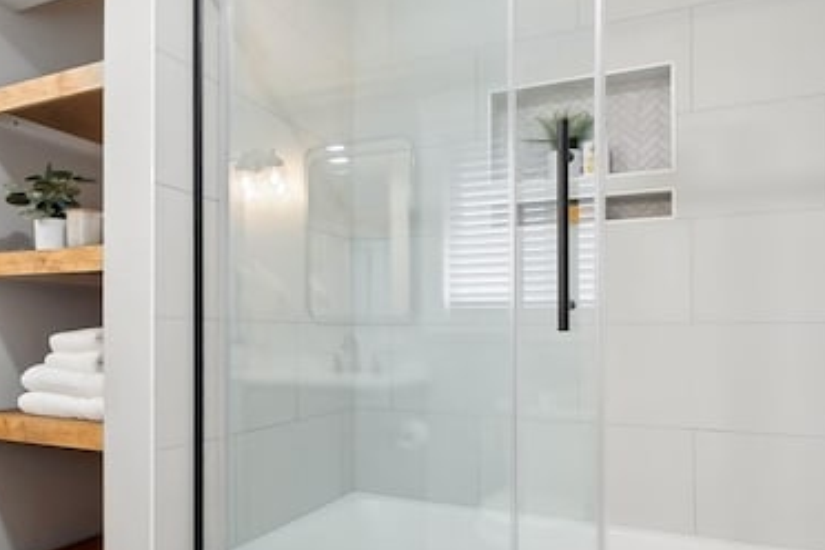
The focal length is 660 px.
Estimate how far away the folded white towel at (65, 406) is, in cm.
180.8
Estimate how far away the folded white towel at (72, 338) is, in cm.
187.2
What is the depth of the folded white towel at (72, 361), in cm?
182.9
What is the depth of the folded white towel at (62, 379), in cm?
182.0
